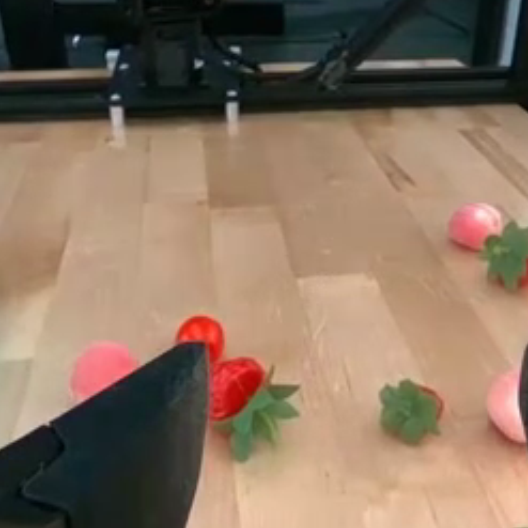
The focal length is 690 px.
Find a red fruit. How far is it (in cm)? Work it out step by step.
Position in the image: (240, 375)
Edge pixels: (238, 358), (238, 411)
Apparent size = 411 - 358 = 53 px
Actual size: about 2.2 cm
Depth = focal length * actual size / apparent size = 690 * 2.2 / 53 = 28.6 cm
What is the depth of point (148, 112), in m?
0.65
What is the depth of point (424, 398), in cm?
29.3
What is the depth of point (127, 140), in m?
0.61
